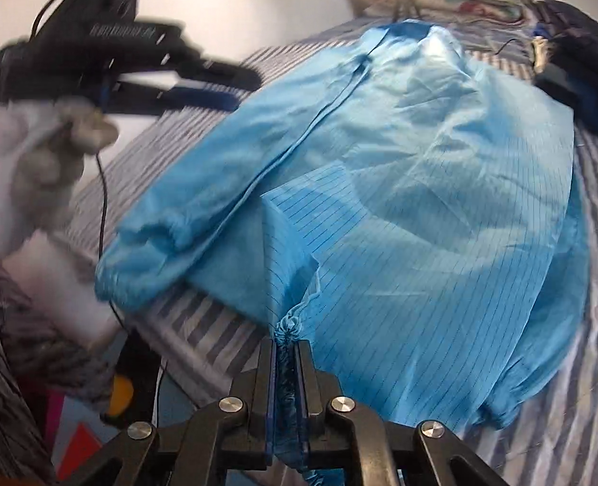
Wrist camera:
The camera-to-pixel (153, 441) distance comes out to 2.2 in.
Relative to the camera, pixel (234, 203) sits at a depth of 11.2 in.
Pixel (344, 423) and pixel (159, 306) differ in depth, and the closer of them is pixel (344, 423).
